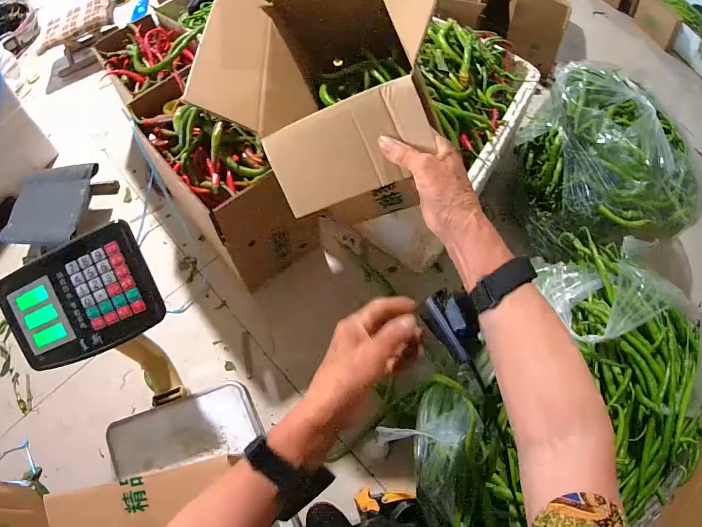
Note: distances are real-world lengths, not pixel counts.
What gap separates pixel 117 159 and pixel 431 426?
105.8cm

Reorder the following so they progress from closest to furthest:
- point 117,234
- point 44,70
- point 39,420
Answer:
point 117,234 < point 39,420 < point 44,70

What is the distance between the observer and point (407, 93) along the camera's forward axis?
368 mm

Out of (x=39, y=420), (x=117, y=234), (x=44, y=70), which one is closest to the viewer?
(x=117, y=234)

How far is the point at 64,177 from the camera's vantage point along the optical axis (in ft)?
2.469

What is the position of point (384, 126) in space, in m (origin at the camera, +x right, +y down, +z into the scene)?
(0.040, -0.140, 0.390)

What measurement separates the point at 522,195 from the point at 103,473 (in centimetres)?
109.9

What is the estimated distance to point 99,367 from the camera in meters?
0.709

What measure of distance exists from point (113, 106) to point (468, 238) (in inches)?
51.30

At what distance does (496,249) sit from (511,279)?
0.029m

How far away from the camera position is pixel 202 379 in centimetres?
72.9

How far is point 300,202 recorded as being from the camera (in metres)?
0.430

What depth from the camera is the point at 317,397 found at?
0.306m

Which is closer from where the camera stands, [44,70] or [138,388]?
[138,388]

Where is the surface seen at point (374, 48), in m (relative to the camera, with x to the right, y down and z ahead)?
(0.061, -0.371, 0.611)

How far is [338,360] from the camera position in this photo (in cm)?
32.8

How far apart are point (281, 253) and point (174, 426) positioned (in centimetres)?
38.4

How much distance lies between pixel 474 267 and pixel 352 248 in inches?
20.53

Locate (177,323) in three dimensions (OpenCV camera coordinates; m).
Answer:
(-0.376, 0.132, 0.787)

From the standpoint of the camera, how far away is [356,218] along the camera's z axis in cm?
58.2

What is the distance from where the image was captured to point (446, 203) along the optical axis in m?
0.351
